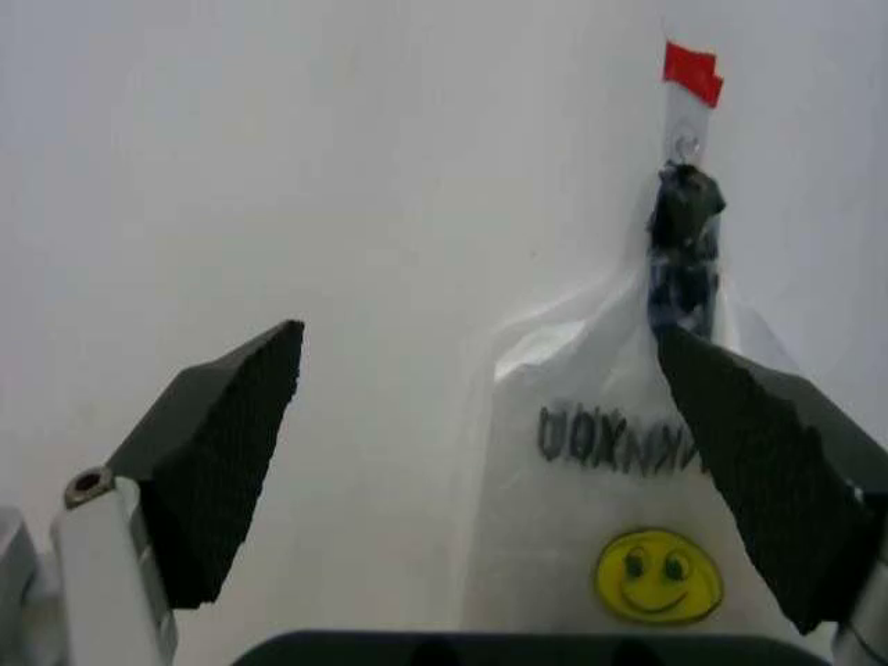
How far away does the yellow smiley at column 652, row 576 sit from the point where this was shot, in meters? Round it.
Approximately 0.38 meters
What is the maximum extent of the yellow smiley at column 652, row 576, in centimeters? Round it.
Approximately 11 centimeters
